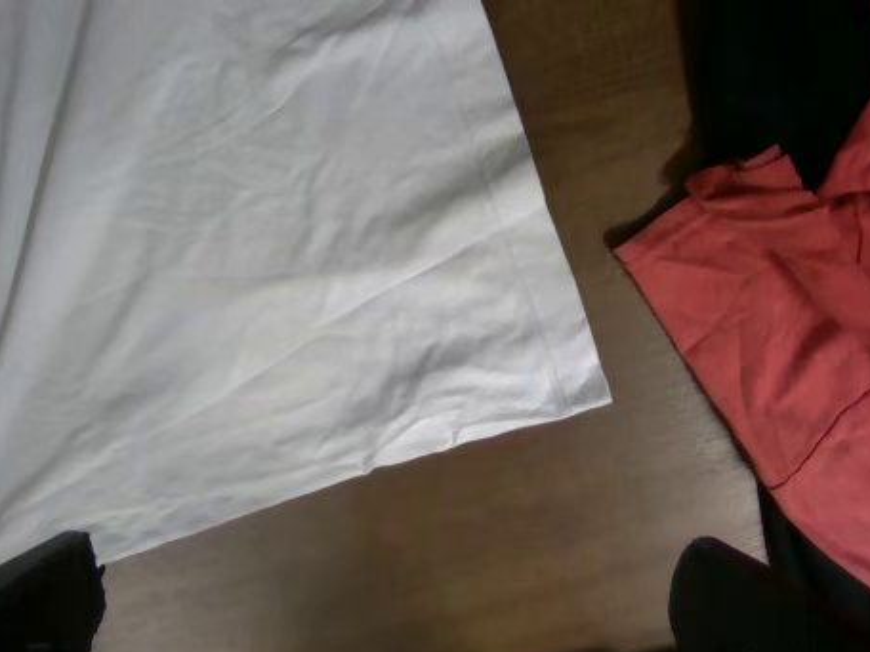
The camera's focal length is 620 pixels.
<question>For a narrow frame that holds only half the photo, right or left, which half should go in so the part of the white fabric at (176, 283) is excluded?</question>
<answer>right</answer>
<question>If the two vertical halves of the frame changed places, would the part of the red cloth at (825, 294) be found to the left of the centre line?</question>
<answer>yes</answer>
